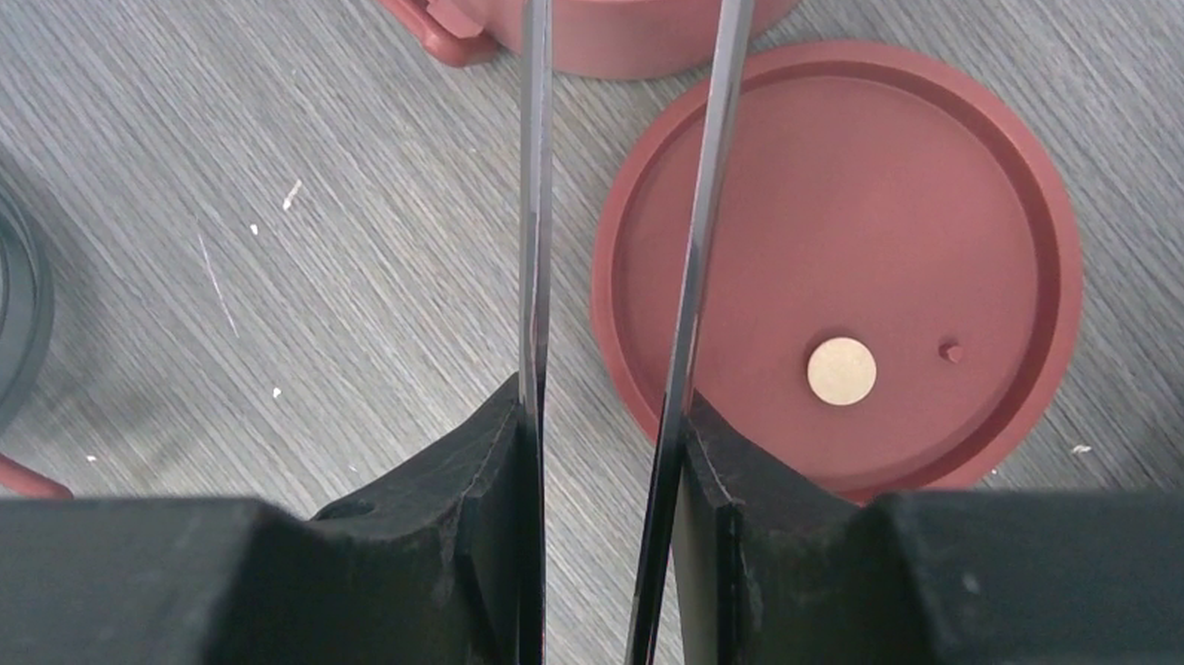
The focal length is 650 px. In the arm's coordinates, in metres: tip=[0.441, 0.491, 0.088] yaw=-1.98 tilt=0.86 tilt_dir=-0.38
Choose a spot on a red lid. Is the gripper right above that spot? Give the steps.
Red lid: pixel (896, 289)
Spot straight below the gripper: (608, 372)
Offset right in the image ≈ 0.090 m
Offset up in the image ≈ 0.026 m
Image right, in the arm's axes = (cos(yaw), sin(yaw)) = (cos(-1.98), sin(-1.98)) = (-0.398, -0.917)
Image up, in the arm's axes = (-sin(yaw), cos(yaw)) = (0.917, -0.398)
Move = offset right × image right + offset up × image up = 0.090 × (-0.398, -0.917) + 0.026 × (0.917, -0.398) = (-0.012, -0.093) m
Target = tip + move = (0.441, 0.491) + (-0.012, -0.093) = (0.429, 0.398) m
Length of the move = √((-0.012)² + (-0.093)²) = 0.094 m
Lined up (within 0.02 m)? 0.094 ≥ 0.02, so no
